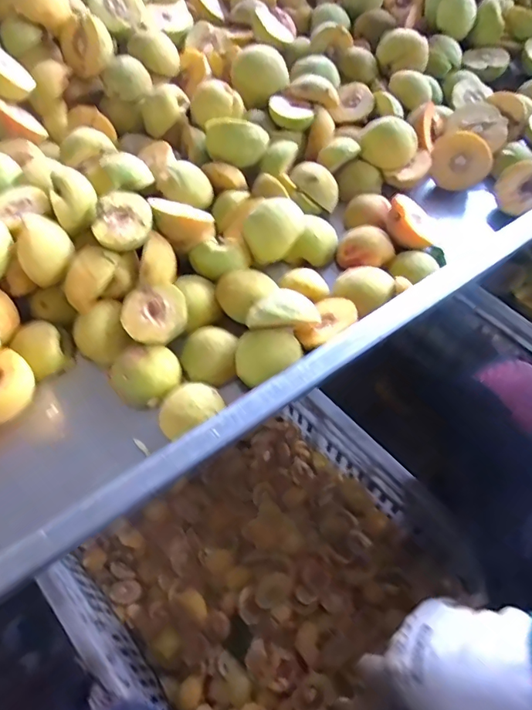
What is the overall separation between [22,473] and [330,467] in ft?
1.229

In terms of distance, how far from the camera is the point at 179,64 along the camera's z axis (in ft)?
2.000

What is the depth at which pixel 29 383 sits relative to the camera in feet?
1.386

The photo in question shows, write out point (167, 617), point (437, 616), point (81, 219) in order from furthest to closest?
point (167, 617), point (81, 219), point (437, 616)

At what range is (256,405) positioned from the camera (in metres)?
0.383

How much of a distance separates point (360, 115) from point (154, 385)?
0.440 meters

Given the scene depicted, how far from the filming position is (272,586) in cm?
55.6

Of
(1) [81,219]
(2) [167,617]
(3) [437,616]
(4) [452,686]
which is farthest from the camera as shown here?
(2) [167,617]

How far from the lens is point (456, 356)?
2.579 feet

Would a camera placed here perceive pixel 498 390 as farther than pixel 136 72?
No

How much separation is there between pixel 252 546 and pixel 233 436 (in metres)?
0.269

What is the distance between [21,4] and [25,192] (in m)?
0.258

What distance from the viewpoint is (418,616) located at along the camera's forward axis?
0.383 m

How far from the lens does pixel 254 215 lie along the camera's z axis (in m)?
0.467

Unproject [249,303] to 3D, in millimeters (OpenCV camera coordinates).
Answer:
(-16, -48, 452)

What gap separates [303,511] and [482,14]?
2.361 ft

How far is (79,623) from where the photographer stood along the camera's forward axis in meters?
0.465

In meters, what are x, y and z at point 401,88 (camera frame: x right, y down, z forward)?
(0.171, -0.334, 0.611)

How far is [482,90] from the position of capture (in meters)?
0.638

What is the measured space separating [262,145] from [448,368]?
1.601ft

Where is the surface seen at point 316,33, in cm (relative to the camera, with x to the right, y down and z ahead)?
(6.9, -43.2, 65.4)

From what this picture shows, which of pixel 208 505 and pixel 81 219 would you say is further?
pixel 208 505

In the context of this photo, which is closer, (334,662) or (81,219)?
(81,219)
